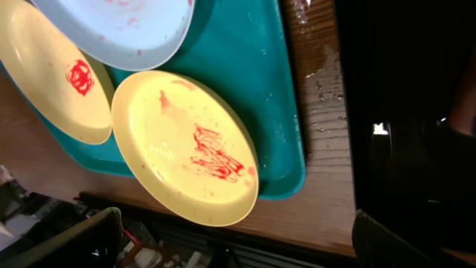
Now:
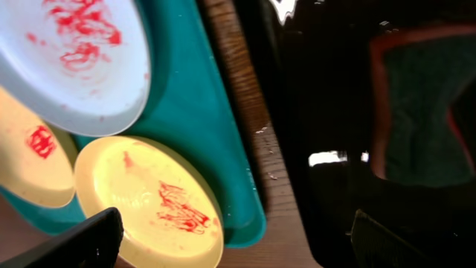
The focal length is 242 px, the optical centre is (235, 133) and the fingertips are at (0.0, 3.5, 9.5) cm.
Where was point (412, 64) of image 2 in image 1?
out of view
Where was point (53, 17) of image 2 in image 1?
out of view
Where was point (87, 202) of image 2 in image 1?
[123, 141]
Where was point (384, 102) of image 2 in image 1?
out of view
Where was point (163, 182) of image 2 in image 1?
[199, 125]
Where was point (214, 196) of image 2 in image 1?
[253, 144]
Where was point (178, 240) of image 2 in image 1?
[209, 186]
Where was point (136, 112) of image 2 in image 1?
[175, 44]
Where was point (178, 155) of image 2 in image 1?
[218, 98]
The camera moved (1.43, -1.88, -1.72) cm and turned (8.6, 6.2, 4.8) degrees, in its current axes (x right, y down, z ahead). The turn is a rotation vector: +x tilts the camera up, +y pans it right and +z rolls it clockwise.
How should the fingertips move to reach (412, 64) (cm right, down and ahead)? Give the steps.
Match in image 1: out of view, so can't triangulate
Depth by eye ≈ 14.2 cm
Right of the camera = (x - centre x) × depth / focal length = (412 - 235) × 14.2 / 242 = 10.4 cm
Down from the camera = (y - centre y) × depth / focal length = (64 - 133) × 14.2 / 242 = -4.0 cm
From the fingertips = (right, down, depth) - fingertips = (10.4, -4.0, 14.2) - (0.0, 3.5, 9.5) = (10.4, -7.5, 4.7) cm
Would the fingertips close on that exact spot? no
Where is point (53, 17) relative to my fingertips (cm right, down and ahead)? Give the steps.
Match in image 1: out of view, so can't triangulate
Depth by eye ≈ 19.7 cm
Right of the camera ≈ -15.0 cm
Down from the camera ≈ -9.5 cm
From the fingertips = (right, down, depth) - fingertips = (-15.0, -9.5, 19.7) - (0.0, 3.5, 9.5) = (-15.0, -13.0, 10.2) cm
Would the fingertips close on that exact spot? no
